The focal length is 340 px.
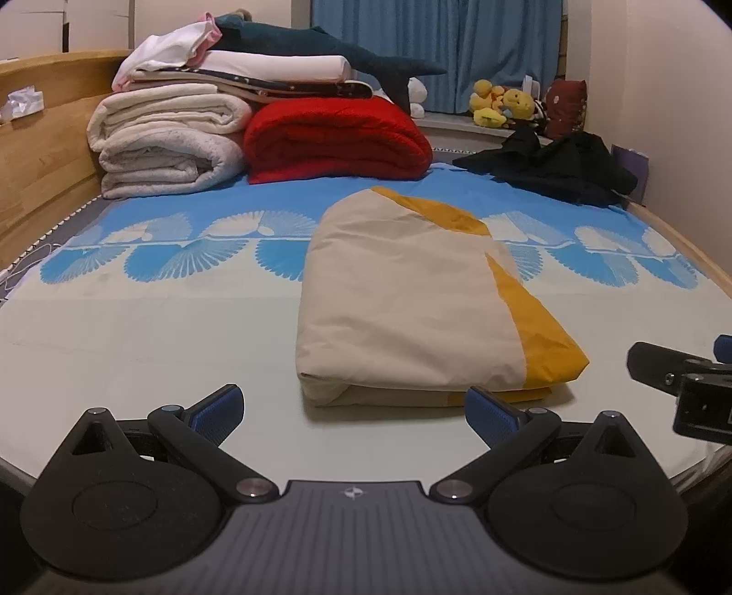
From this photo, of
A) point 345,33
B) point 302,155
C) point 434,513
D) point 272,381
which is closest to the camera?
point 434,513

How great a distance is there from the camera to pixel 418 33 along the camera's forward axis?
160.1 cm

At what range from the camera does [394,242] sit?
1.485 ft

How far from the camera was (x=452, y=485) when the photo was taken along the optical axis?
60mm

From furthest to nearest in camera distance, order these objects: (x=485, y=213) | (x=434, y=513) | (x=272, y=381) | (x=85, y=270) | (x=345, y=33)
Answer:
(x=345, y=33) → (x=485, y=213) → (x=85, y=270) → (x=272, y=381) → (x=434, y=513)

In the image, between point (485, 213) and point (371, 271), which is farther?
point (485, 213)

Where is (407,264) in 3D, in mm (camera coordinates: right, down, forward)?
(61, -52, 418)

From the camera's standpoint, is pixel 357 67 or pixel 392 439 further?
pixel 357 67

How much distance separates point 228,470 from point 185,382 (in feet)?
1.106

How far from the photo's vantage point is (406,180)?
100.4cm

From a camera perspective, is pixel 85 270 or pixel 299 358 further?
pixel 85 270

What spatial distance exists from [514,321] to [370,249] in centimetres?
20.2

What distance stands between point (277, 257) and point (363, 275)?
25.8 centimetres

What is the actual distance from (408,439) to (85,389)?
1.303 ft

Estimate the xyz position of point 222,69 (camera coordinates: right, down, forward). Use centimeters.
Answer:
(-45.0, -78.3, 85.6)

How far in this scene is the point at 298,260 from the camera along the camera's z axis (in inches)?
22.79

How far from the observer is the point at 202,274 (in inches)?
21.43

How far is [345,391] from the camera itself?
1.040 ft

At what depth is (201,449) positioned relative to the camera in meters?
0.071

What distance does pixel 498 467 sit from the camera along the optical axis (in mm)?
66

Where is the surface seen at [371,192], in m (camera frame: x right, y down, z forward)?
(0.021, -0.187, 0.537)

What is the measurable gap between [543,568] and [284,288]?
49.8 centimetres

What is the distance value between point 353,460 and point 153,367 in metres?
0.272
